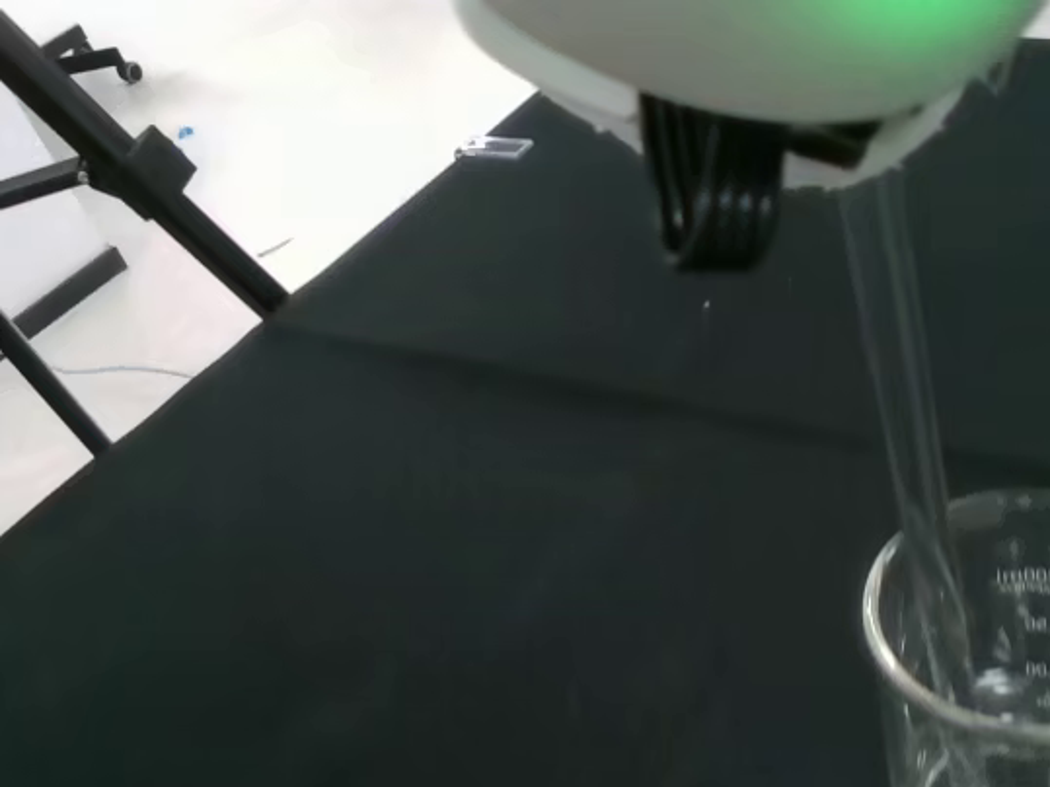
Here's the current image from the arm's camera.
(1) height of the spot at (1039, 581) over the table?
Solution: 3.0 in
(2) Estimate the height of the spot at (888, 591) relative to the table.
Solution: 3.7 in
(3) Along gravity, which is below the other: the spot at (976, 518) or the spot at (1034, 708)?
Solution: the spot at (1034, 708)
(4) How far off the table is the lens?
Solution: 11.5 in
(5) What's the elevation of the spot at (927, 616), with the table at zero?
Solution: 3.0 in
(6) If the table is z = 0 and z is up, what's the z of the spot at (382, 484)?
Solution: 0.0 in
